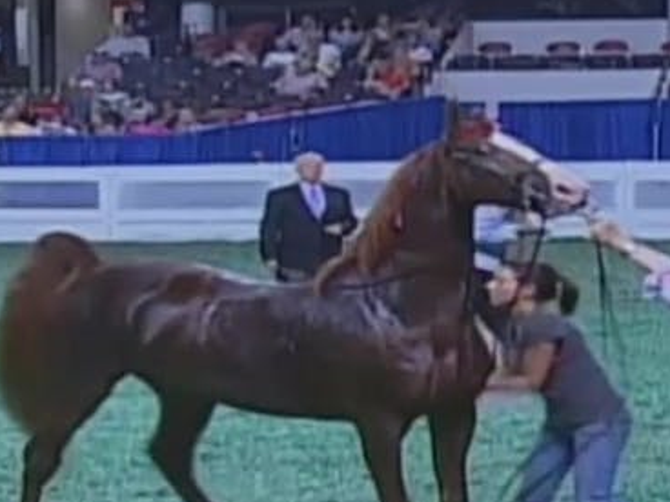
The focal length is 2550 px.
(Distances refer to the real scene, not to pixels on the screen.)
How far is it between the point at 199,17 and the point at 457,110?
119 ft

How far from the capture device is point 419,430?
518 inches

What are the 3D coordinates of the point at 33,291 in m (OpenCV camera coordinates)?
(-1.14, 0.15, 9.61)

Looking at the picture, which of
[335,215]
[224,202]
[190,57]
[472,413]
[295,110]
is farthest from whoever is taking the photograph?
[190,57]

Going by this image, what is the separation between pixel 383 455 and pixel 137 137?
2002 centimetres

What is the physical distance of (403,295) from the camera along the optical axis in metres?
8.76

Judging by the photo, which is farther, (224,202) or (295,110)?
(295,110)

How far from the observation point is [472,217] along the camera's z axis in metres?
8.75

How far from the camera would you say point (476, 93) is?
1512 inches

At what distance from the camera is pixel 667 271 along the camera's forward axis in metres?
7.79

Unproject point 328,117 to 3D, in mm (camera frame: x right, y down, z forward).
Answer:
(-74, -1541, 29414)

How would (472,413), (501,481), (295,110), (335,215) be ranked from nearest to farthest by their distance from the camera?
(472,413) < (501,481) < (335,215) < (295,110)

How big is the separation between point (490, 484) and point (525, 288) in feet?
9.68

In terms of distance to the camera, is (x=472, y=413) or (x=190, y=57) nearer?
(x=472, y=413)

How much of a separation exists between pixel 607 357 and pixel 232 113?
19.6m

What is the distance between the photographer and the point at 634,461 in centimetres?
1221

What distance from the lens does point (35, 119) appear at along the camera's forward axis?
33989 mm

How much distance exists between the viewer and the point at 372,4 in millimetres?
45575

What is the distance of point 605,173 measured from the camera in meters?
27.0

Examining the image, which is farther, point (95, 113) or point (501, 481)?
point (95, 113)

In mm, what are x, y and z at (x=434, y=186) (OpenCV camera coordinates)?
(336, -219, 8670)

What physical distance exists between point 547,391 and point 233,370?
3.68 ft

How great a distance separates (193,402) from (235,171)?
17829mm
